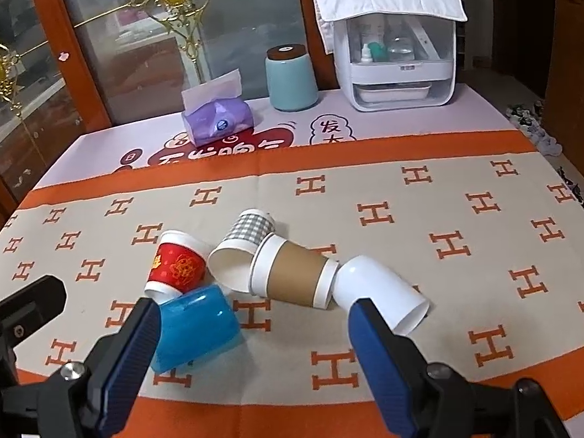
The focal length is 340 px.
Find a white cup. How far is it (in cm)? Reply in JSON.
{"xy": [362, 276], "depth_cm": 31.1}
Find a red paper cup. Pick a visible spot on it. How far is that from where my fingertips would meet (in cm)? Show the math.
Where the fingertips would meet: at (257, 307), depth ≈ 12.9 cm
Red paper cup: at (178, 266), depth ≈ 37.0 cm
Ahead = object depth - fingertip depth = 37.0 - 12.9 = 24.1 cm
Right of the fingertips ≈ -8.7 cm
Down from the fingertips ≈ 2.2 cm
Total distance = √(ahead² + right² + down²) = √(24.1² + (-8.7)² + 2.2²) = 25.7 cm
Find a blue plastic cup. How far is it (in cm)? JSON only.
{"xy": [199, 323], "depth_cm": 31.5}
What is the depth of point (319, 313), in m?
0.348
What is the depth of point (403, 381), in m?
0.073
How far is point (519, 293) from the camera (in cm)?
29.3
